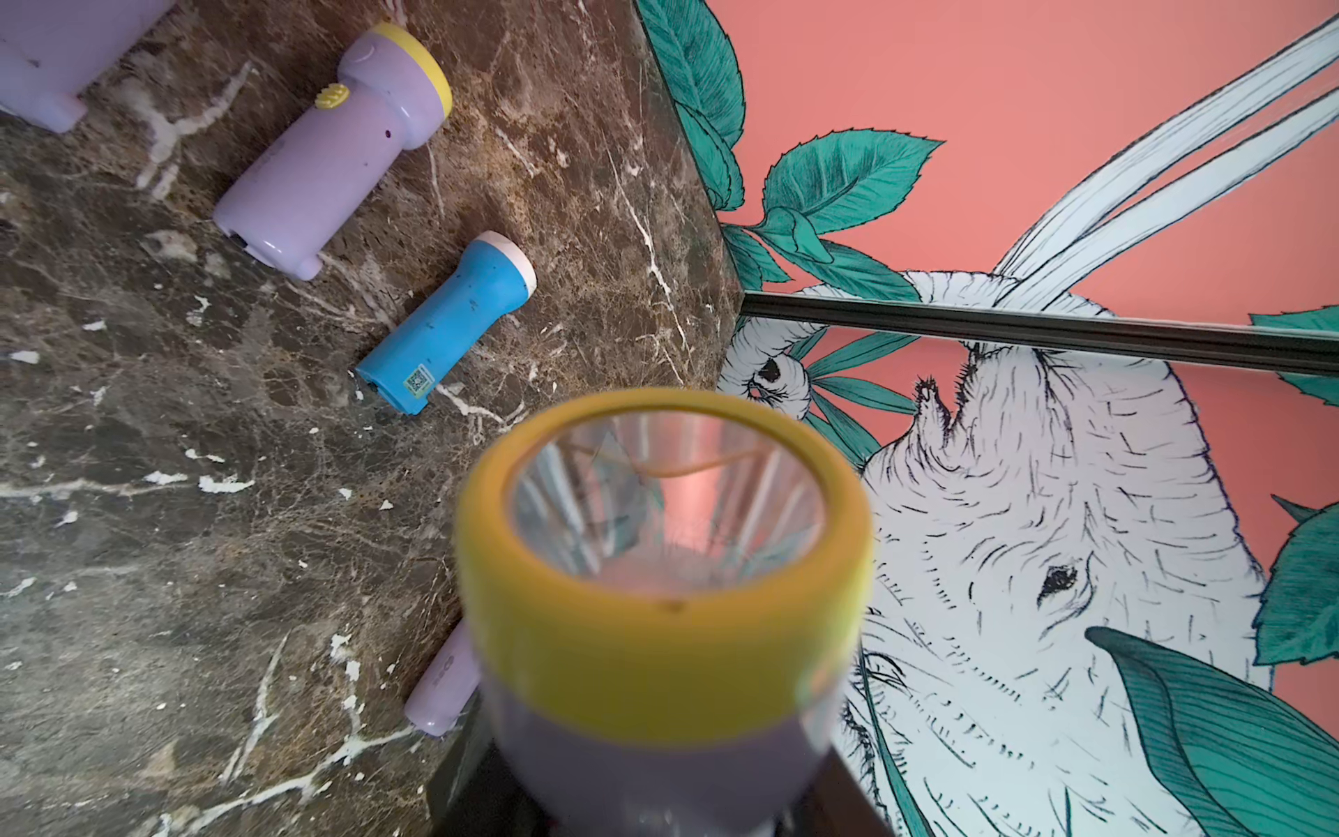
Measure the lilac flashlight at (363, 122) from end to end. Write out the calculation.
Physical size ≈ 12.3 cm
Opposite edges: (252, 255), (425, 48)
Size in pixels = √((425 − 252)² + (255 − 48)²) = 270 px
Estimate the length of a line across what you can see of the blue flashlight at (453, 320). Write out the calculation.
Physical size ≈ 11.7 cm
Opposite edges: (383, 396), (520, 248)
Size in pixels = √((520 − 383)² + (396 − 248)²) = 202 px
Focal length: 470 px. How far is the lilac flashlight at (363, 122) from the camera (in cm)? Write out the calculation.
Depth = focal length × physical size / size in pixels = 470 × 12.3 / 270 = 21.4 cm
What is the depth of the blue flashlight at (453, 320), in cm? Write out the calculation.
Depth = focal length × physical size / size in pixels = 470 × 11.7 / 202 = 27.2 cm
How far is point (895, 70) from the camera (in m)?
0.45
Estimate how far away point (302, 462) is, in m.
0.25
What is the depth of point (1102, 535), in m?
0.58
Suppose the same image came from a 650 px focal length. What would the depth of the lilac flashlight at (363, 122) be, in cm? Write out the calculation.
Depth = focal length × physical size / size in pixels = 650 × 12.3 / 270 = 29.6 cm
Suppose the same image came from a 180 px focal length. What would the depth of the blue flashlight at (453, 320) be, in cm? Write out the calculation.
Depth = focal length × physical size / size in pixels = 180 × 11.7 / 202 = 10.4 cm
